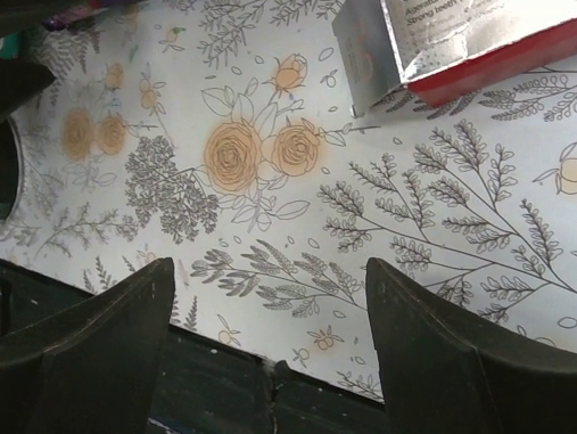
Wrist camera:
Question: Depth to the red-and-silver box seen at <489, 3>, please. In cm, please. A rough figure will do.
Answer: About 14 cm

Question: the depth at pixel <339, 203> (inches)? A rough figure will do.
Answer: About 9 in

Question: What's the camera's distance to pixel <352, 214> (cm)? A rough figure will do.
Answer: About 21 cm

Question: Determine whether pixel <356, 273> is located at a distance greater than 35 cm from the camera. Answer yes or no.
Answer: No

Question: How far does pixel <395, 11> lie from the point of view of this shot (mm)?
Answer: About 160 mm

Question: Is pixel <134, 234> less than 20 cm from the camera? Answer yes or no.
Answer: No

